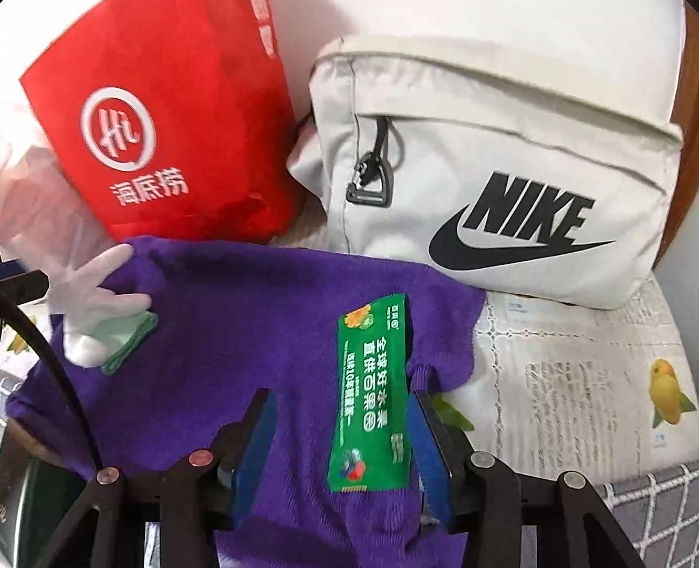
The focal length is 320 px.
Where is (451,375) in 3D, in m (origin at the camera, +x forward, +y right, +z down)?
(0.176, 0.060, 0.052)

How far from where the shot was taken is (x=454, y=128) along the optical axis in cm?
18.1

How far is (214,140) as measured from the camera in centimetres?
21.1

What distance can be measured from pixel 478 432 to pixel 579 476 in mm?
129

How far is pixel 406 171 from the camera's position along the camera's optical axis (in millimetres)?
203

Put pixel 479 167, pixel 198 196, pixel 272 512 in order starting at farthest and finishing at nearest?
1. pixel 198 196
2. pixel 479 167
3. pixel 272 512

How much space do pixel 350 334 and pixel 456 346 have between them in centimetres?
7.3

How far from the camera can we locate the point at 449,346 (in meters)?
0.185

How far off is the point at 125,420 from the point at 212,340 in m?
0.101

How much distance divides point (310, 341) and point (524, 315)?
16.8 centimetres

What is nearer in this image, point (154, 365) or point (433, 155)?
point (433, 155)

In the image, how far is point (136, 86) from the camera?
0.169m

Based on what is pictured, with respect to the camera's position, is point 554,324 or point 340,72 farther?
point 554,324

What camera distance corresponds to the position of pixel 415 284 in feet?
0.708

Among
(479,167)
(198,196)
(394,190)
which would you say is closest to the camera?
(479,167)

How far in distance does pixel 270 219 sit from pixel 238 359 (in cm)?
12.5

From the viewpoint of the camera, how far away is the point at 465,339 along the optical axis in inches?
7.74

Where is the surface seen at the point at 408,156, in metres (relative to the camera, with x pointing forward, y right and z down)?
(0.199, 0.039, -0.084)

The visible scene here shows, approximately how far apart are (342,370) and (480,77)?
8.55 inches

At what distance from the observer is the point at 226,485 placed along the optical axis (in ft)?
0.208

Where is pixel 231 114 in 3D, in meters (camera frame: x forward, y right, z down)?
(0.198, -0.082, -0.123)

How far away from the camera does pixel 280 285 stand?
255 mm
